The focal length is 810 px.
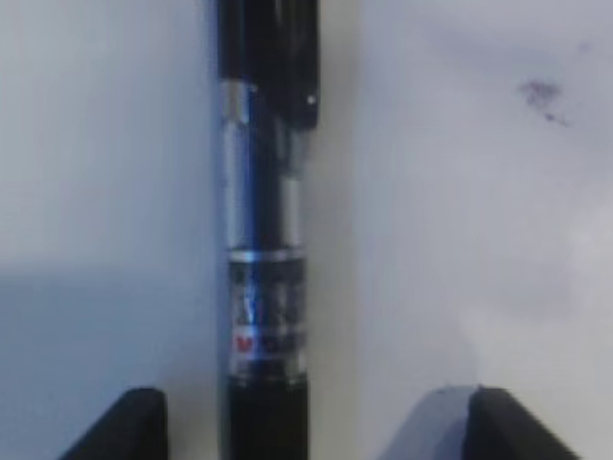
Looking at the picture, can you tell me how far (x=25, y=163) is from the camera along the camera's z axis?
0.114 m

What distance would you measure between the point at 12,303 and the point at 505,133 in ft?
0.243

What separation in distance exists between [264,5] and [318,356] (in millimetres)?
49

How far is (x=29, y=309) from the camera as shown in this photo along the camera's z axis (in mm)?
116

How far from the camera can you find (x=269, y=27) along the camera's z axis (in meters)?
0.106

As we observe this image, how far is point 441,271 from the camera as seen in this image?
11.8cm

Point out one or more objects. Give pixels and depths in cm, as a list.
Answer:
- pen (266, 342): 10.8 cm

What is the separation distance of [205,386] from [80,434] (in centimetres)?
1.9

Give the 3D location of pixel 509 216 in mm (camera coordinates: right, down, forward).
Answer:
(29, -2, 118)

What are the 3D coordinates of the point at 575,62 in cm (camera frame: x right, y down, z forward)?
(3.8, -2.4, 11.6)

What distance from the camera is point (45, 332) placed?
116mm

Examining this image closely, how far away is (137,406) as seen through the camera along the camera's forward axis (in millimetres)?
111

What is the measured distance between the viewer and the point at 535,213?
4.64 inches

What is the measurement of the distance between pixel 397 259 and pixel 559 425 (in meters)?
0.034

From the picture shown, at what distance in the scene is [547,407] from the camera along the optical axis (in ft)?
0.395
